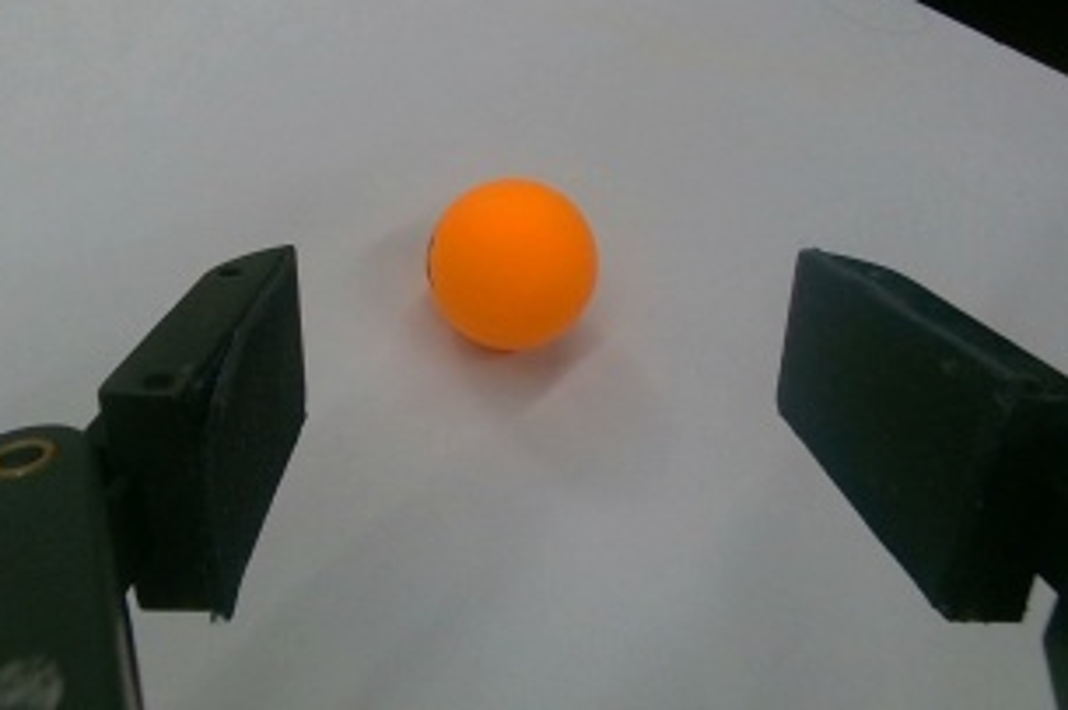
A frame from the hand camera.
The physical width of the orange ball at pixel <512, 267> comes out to 38 millimetres.
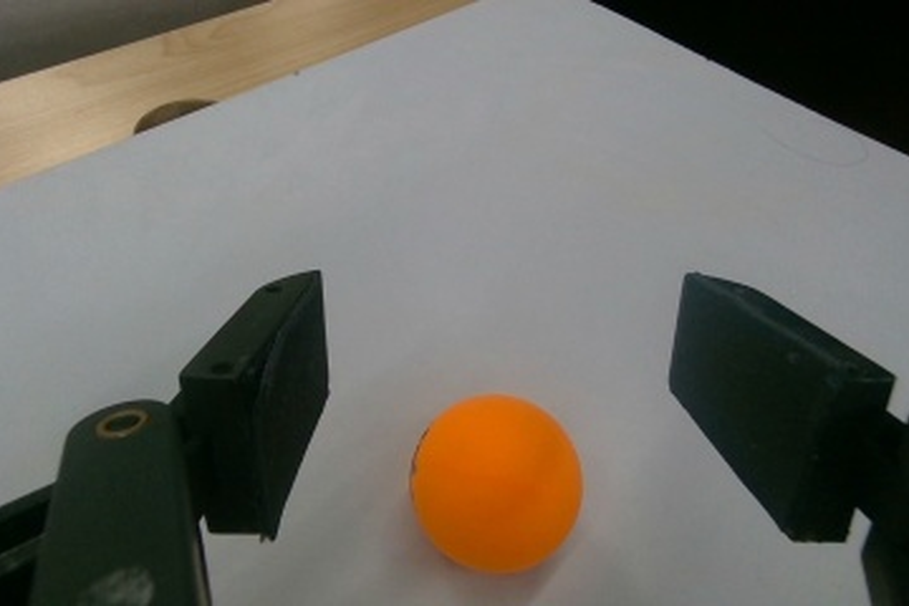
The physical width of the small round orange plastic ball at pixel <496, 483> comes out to 39 millimetres.
